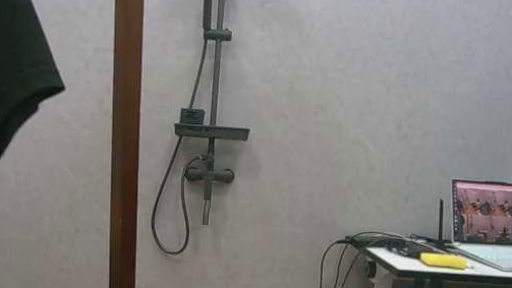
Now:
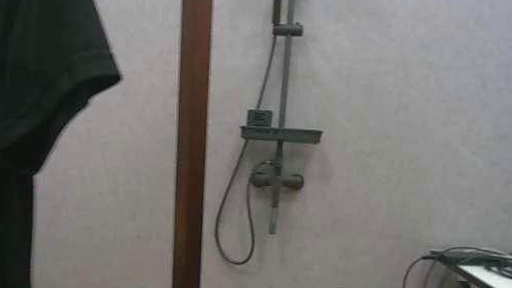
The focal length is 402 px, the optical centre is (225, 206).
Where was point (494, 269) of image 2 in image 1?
[394, 249]
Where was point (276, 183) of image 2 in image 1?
[208, 177]
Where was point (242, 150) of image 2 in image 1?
[176, 146]
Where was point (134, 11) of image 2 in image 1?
[69, 9]
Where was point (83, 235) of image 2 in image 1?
[19, 230]
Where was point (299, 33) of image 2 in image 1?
[228, 38]
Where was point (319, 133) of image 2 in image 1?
[247, 131]
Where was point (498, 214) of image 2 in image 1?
[400, 203]
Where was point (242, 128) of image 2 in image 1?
[176, 126]
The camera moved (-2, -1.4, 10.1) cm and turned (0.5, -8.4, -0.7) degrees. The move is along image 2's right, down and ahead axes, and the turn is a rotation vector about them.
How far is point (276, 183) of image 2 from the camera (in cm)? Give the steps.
Match in image 1: (208, 177)
Lens distortion: small
Corrected for the turn = (208, 177) rotated by (-0.5, 8.4, 0.7) degrees = (267, 181)
Parallax in x = 267 − 276 = -9 px, too small to triangulate
Estimated depth ≈ 139.4 cm
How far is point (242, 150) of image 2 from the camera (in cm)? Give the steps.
Match in image 1: (176, 146)
Lens distortion: small
Corrected for the turn = (176, 146) rotated by (-0.5, 8.4, 0.7) degrees = (236, 150)
Parallax in x = 236 − 242 = -6 px, too small to triangulate
Estimated depth ≈ 147.0 cm
